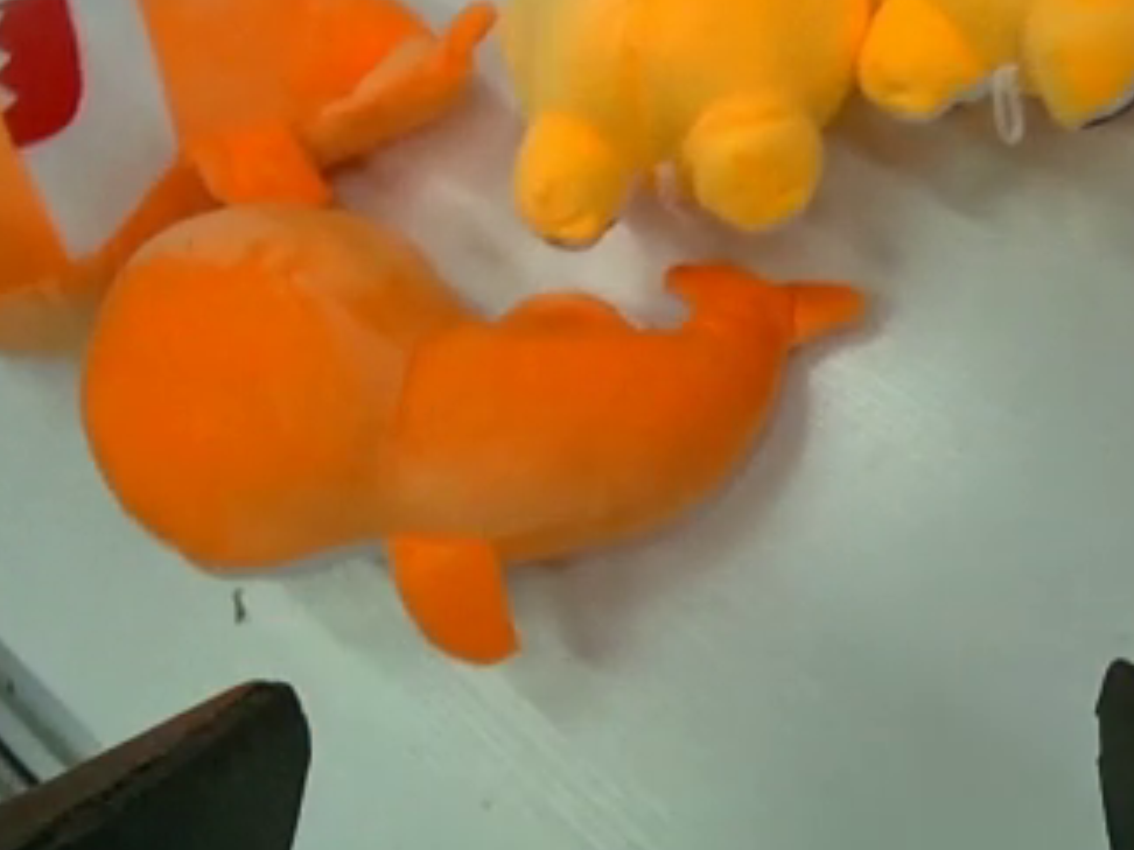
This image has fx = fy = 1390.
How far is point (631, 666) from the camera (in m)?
0.43
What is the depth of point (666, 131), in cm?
37.7
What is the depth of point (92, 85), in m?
0.42
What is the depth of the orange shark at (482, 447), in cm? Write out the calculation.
Physical size: about 18.4 cm
Edge pixels: (80, 390), (721, 481)
Size in the image = sqrt((721 - 80)^2 + (481 - 390)^2) = 647 px
Distance from the camera = focal length * physical size / size in the image = 1390 * 18.4 / 647 = 39.5 cm
